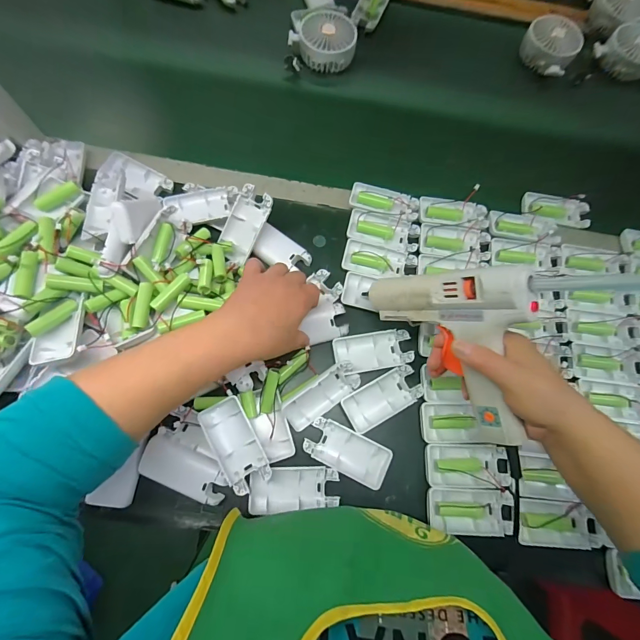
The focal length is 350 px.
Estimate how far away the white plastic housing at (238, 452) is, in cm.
37.7
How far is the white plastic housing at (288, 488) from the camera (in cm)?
38.1
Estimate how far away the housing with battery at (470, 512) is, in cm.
38.7
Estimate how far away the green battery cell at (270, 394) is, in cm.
39.6
